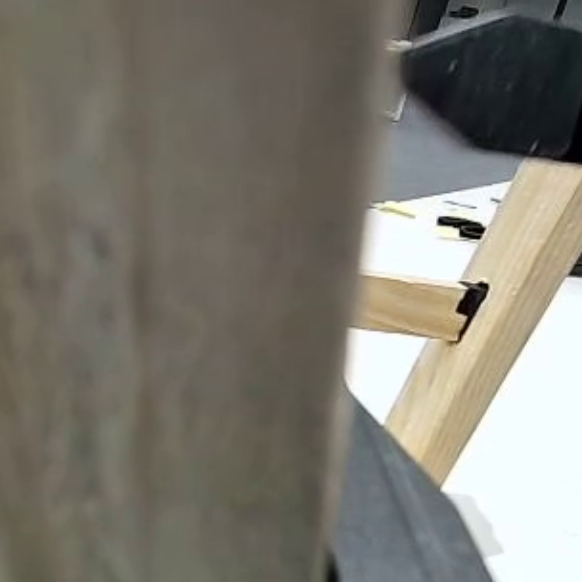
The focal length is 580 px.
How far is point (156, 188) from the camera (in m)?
0.04
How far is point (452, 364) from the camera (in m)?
0.20
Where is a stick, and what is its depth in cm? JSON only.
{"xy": [512, 246], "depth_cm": 19.3}
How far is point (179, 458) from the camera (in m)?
0.05
